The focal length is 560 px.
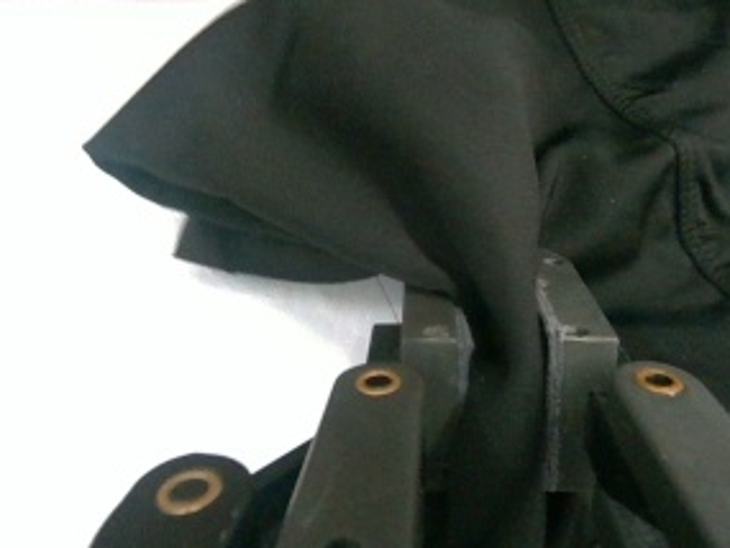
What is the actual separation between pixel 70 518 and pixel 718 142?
0.551ft

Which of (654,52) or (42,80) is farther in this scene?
(42,80)

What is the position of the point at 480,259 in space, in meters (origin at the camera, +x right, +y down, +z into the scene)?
(0.019, -0.002, 0.091)

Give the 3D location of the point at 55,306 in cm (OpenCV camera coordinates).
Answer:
(-7.0, 0.7, 13.7)

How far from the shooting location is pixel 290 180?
4.34 inches

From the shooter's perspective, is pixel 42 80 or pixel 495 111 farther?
pixel 42 80

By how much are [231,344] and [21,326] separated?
4.8cm

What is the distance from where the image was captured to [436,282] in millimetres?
95

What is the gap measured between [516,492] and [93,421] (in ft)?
0.303

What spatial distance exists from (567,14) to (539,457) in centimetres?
11.6

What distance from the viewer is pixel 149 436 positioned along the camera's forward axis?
0.124m

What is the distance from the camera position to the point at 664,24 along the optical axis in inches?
5.48

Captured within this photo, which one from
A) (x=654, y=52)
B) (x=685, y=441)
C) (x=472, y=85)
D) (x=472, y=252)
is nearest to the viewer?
(x=685, y=441)

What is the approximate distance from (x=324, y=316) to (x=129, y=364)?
0.147ft

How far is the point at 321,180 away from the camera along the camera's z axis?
4.34 inches

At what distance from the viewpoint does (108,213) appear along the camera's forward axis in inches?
5.68

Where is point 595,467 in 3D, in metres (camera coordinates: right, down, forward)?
(0.031, 0.026, 0.073)

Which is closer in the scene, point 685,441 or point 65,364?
point 685,441

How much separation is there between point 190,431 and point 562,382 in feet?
0.265

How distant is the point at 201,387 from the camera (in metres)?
0.126

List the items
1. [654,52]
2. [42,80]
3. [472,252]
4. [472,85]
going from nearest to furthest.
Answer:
[472,252] → [472,85] → [654,52] → [42,80]

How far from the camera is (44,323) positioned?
0.445 ft

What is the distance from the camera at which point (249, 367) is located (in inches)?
4.98
